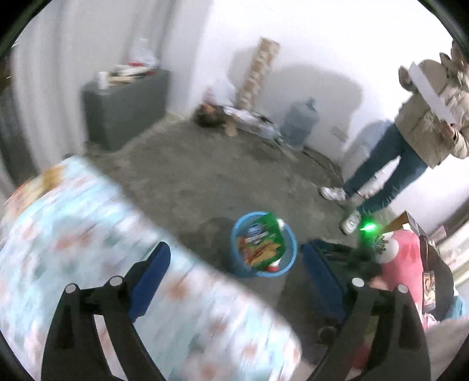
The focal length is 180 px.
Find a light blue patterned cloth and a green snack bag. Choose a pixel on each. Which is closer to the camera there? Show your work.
Light blue patterned cloth: at (204, 328), depth ≈ 18.8 cm
Green snack bag: at (263, 246), depth ≈ 56.4 cm
Comparison: 18.8 < 56.4
Closer: light blue patterned cloth
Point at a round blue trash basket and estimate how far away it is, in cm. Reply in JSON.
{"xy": [249, 217], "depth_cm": 65.0}
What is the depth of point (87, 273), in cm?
17.9
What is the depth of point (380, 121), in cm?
115.1
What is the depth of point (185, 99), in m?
1.21
